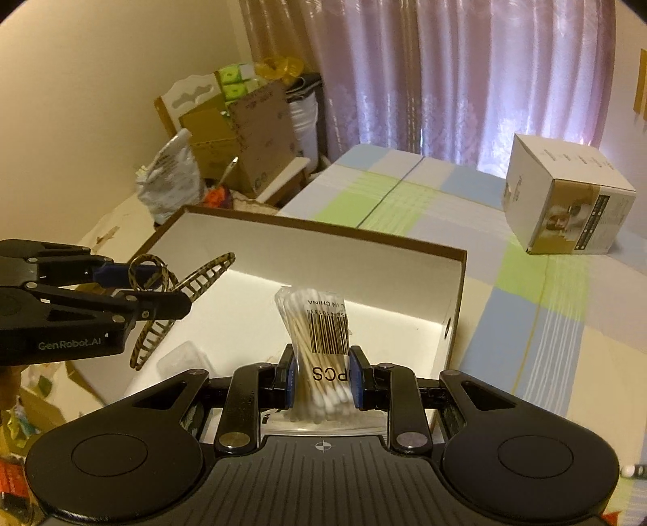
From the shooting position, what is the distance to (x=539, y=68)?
74.5cm

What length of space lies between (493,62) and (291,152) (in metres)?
1.03

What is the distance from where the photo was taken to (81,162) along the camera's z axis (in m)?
1.04

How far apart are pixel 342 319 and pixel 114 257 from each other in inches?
47.94

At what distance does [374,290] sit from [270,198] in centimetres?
95.4

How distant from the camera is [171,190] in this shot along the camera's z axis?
0.98 meters

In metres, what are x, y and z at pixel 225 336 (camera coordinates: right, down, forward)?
(-0.118, 0.069, 0.360)

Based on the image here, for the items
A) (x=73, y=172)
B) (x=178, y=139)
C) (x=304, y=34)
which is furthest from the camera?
(x=304, y=34)

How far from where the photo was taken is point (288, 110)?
121.3 centimetres

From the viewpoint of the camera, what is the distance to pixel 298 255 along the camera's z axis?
0.34m

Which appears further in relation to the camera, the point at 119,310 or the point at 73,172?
the point at 73,172

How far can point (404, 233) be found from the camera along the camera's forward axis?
0.43m

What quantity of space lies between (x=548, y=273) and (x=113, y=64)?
5.841 ft

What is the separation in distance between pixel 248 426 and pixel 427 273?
249mm

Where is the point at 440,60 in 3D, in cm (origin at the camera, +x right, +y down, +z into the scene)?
(52.2, -95.7, 98.6)

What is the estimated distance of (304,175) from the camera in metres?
1.36

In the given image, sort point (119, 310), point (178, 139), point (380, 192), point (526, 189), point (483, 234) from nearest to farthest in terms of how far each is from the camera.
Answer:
point (119, 310) < point (526, 189) < point (483, 234) < point (380, 192) < point (178, 139)

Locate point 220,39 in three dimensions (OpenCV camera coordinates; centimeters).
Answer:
(-60.2, -144.4, 130.7)

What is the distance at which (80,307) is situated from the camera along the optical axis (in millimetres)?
117

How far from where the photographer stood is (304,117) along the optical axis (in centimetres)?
131.3

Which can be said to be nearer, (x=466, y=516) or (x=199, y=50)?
(x=466, y=516)

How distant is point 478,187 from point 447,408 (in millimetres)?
524

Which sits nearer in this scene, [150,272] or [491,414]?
[491,414]
